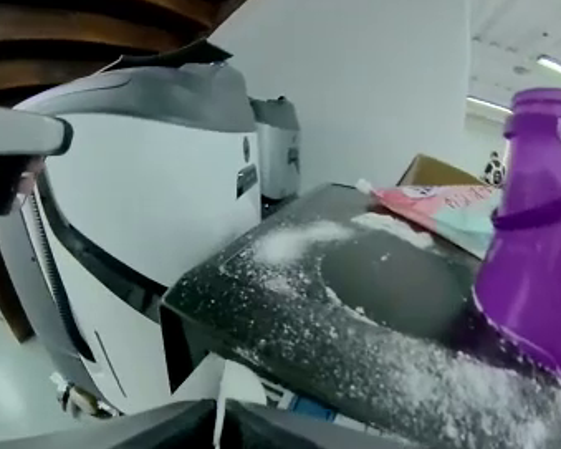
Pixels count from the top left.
[request] Tell me if the spot at (306, 174) is beyond 300 cm from the camera. Answer yes or no.
[reply] No.
[request] Which of these two is further from the camera: the spot at (288, 360), the spot at (397, 144)? Use a full sentence.
[reply] Given the spot at (288, 360) and the spot at (397, 144), the farther one from the lens is the spot at (397, 144).
[request] How far away from the viewer does the spot at (363, 174) sit, in cm? Use a full sentence.
[reply] The spot at (363, 174) appears at a camera distance of 141 cm.
[request] Find the depth of the spot at (250, 362). In cm, please. Use a full sentence.
[reply] In camera coordinates, the spot at (250, 362) has a depth of 12 cm.
[request] How far off is the spot at (326, 57) from whoever took this picture, in cm? Use a full sentence.
[reply] From the viewpoint of this photo, the spot at (326, 57) is 127 cm away.
